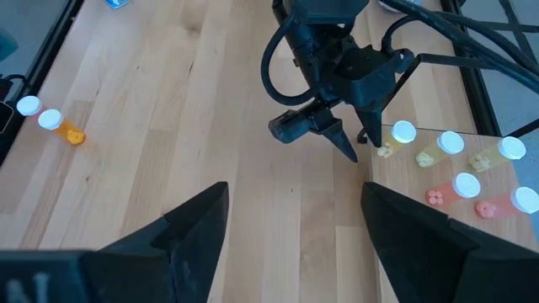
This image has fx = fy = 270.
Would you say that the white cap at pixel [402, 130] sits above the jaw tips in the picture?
Yes.
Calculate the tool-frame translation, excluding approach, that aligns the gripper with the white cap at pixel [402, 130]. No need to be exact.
The in-plane displacement from the gripper axis to the white cap at pixel [402, 130] amounts to 15 cm to the right and 3 cm down.
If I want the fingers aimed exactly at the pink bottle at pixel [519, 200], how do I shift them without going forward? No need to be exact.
Approximately 26 cm to the right and 9 cm down.
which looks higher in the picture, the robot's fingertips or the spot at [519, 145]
The spot at [519, 145] is higher in the picture.
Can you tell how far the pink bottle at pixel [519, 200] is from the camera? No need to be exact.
It's about 29 cm away.
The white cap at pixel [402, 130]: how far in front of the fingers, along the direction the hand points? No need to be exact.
Estimated 21 cm.
